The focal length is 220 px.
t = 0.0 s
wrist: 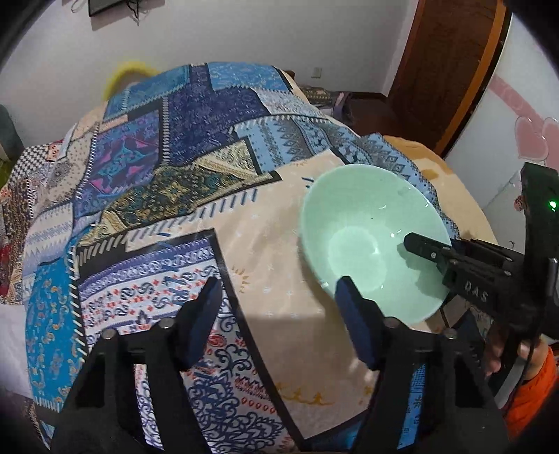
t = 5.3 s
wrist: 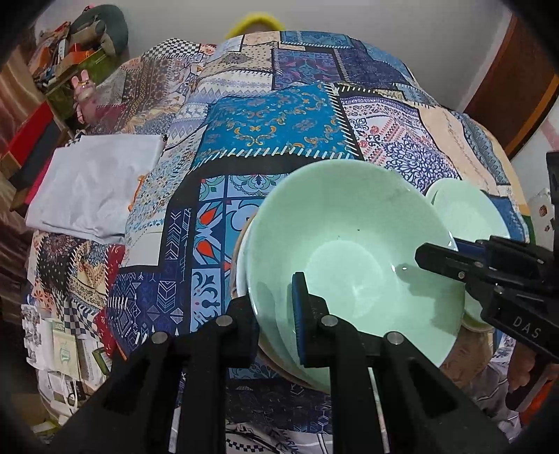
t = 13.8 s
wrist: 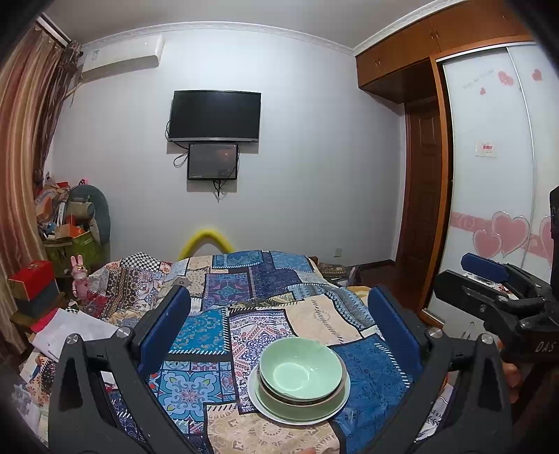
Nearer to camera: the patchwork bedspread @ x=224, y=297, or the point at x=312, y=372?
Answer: The point at x=312, y=372
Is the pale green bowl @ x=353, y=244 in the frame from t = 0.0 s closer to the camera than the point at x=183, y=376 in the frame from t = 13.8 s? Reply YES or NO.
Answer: YES
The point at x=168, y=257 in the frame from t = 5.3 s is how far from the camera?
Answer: About 18.2 centimetres
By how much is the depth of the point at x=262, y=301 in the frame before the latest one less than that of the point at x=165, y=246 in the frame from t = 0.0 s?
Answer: 7.4 centimetres
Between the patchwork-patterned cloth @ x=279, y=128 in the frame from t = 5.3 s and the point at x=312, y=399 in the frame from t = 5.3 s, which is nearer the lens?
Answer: The point at x=312, y=399 in the frame from t = 5.3 s
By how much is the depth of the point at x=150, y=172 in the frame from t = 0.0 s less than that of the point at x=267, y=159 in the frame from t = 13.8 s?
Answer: 144.4 centimetres
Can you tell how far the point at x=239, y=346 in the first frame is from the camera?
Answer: About 13.9 centimetres
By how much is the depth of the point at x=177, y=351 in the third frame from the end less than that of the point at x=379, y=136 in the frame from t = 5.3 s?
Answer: 20.5 centimetres
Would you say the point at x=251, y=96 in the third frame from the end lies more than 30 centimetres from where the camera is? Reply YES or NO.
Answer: YES
